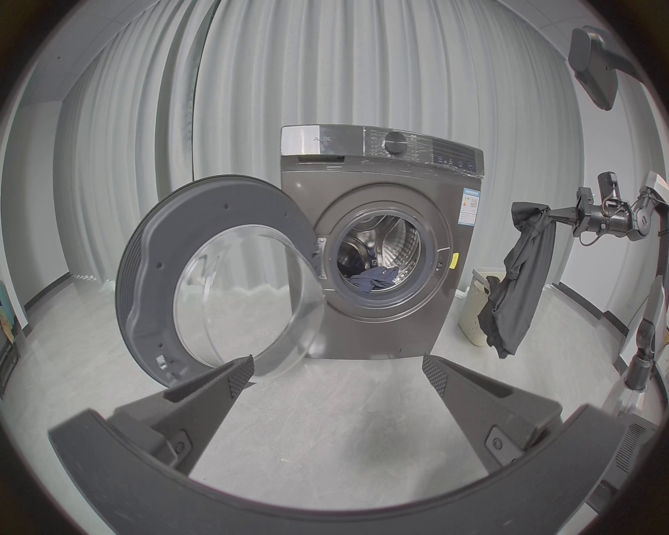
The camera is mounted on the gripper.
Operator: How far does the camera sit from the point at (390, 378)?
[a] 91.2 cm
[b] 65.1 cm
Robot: [b] 65.1 cm
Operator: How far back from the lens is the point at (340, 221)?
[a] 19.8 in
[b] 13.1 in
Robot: [a] 19.8 in
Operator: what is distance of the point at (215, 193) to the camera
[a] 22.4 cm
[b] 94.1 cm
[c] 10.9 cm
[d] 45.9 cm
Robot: [a] 22.4 cm
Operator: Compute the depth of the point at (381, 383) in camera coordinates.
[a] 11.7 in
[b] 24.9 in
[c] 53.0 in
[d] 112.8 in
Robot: [b] 24.9 in
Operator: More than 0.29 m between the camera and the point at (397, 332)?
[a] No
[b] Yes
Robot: [b] Yes
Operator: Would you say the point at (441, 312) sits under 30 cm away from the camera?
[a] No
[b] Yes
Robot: [a] No
